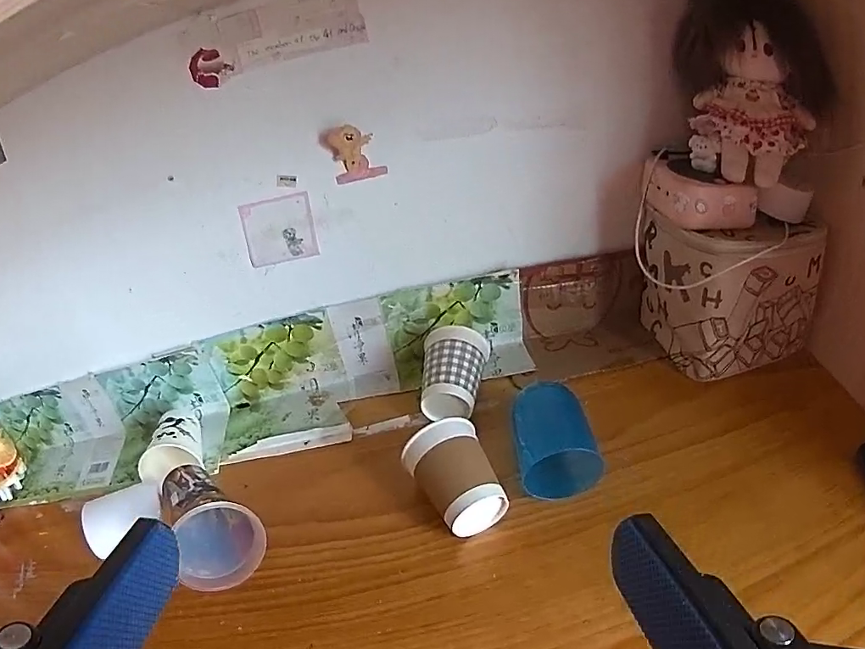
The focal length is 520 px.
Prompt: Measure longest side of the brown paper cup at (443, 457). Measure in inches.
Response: A ruler laid along the brown paper cup at (443, 457) would read about 3.9 inches.

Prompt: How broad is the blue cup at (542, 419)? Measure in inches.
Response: The width across the blue cup at (542, 419) works out to 2.7 inches.

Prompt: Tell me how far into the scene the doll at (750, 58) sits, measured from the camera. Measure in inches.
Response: Seen from the camera, the doll at (750, 58) lies at a depth of 13.7 inches.

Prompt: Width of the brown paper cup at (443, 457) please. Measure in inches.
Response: The real-world width of the brown paper cup at (443, 457) is close to 2.3 inches.

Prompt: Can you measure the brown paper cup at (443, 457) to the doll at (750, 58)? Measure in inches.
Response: The segment joining the brown paper cup at (443, 457) and the doll at (750, 58) has a length of 18.9 inches.

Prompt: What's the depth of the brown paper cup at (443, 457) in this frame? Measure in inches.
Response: Relative to the camera, the brown paper cup at (443, 457) sits at a depth of 16.6 inches.

